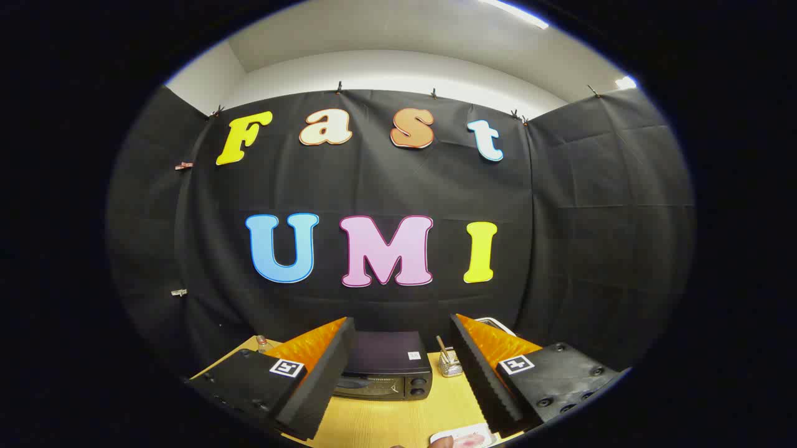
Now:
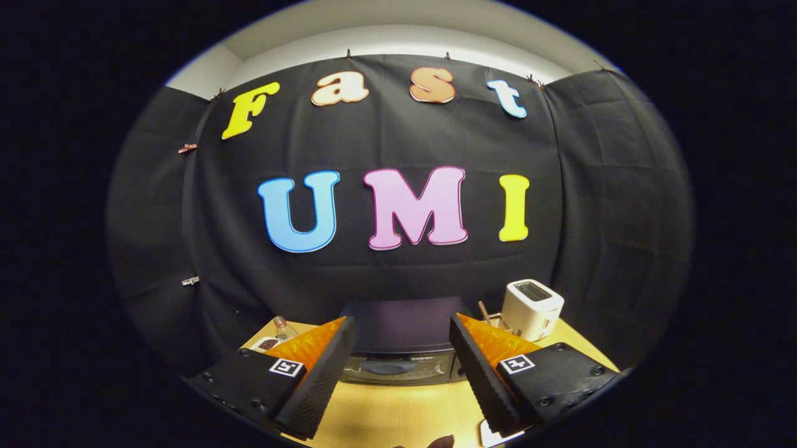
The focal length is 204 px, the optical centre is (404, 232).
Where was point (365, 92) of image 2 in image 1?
[348, 134]
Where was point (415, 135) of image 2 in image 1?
[390, 182]
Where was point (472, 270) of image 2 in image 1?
[436, 308]
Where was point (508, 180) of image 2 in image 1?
[475, 227]
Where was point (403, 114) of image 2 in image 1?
[381, 159]
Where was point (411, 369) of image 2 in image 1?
[367, 386]
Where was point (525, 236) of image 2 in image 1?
[489, 277]
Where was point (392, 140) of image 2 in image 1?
[368, 186]
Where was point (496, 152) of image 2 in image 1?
[466, 198]
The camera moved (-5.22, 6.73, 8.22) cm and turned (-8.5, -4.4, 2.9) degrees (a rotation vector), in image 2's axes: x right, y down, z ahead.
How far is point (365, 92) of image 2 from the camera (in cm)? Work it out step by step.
Match in image 1: (348, 134)
Lens distortion: too large to triangulate
Depth by eye ~ 65.3 cm
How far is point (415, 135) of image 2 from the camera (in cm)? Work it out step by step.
Match in image 1: (390, 182)
Lens distortion: too large to triangulate
Depth by eye ~ 68.5 cm
